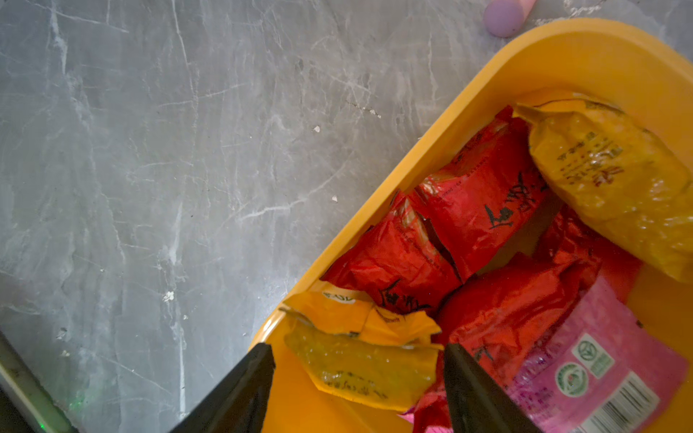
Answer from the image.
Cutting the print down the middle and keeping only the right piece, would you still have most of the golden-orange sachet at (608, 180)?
yes
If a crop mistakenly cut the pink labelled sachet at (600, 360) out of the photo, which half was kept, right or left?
left
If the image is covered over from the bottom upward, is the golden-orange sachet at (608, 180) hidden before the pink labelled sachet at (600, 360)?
no
